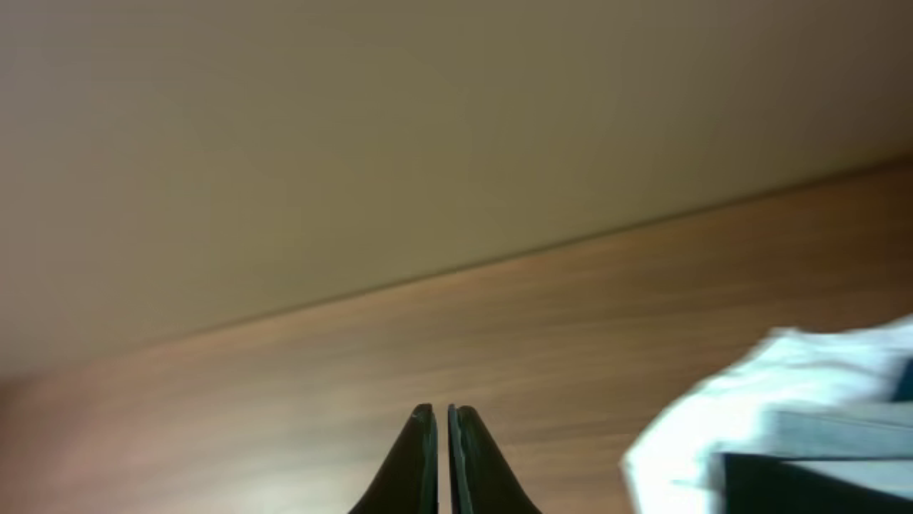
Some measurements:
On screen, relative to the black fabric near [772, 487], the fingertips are higher.
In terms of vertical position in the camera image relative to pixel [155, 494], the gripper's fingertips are further up.
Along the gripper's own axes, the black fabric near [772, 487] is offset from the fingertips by 10 inches right, 9 inches down and 7 inches forward.
